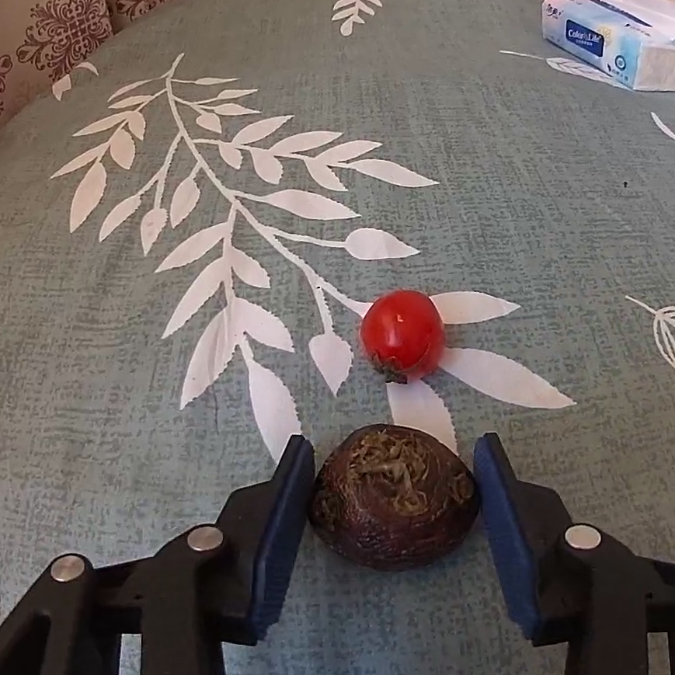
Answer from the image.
In the real world, how wide is the small red tomato?
A: 11.0 centimeters B: 2.4 centimeters C: 5.1 centimeters D: 23.4 centimeters
B: 2.4 centimeters
Report the point-to-point distance between the small red tomato near (x=400, y=328) and the dark fruit near (x=396, y=500).
A: 5.2 centimeters B: 2.8 centimeters
A: 5.2 centimeters
Tell me how far into the scene the tissue box sits, measured from the camera.
A: 20.7 centimeters B: 29.5 centimeters
B: 29.5 centimeters
What's the depth to the small red tomato?
A: 26.7 centimeters B: 13.7 centimeters
B: 13.7 centimeters
